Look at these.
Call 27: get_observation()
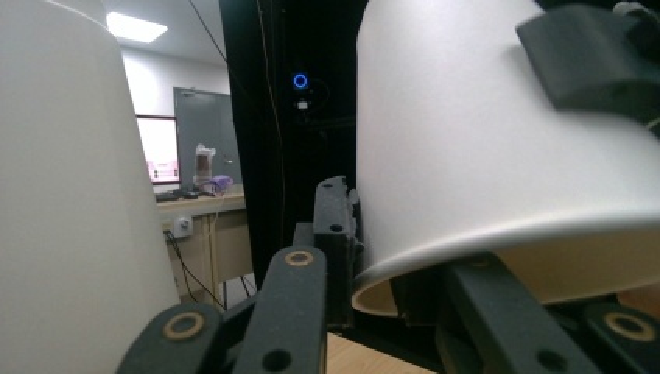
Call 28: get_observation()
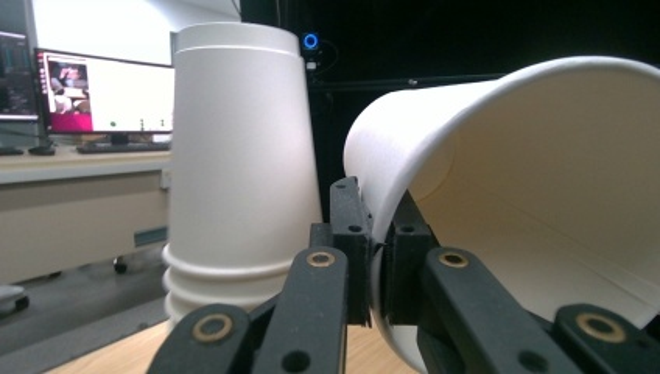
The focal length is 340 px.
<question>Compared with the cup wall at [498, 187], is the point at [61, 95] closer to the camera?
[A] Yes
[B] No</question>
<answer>[B]</answer>
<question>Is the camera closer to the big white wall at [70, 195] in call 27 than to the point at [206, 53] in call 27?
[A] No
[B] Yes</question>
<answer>[B]</answer>
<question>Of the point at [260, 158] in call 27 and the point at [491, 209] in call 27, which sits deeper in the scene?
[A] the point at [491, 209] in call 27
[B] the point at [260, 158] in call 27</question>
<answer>[B]</answer>
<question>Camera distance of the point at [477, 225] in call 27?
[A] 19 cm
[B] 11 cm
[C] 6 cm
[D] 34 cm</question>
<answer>[C]</answer>
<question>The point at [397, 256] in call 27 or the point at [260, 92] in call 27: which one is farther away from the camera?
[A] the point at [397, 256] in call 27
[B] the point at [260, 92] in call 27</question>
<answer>[B]</answer>
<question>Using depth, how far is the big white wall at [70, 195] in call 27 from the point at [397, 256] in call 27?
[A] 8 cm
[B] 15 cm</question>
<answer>[A]</answer>
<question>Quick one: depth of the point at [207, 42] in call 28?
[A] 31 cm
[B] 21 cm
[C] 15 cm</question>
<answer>[C]</answer>
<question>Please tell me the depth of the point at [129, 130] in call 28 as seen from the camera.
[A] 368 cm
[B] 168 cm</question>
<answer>[B]</answer>
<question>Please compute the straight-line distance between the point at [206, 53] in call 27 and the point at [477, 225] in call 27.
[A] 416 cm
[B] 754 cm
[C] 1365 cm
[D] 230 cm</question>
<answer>[A]</answer>
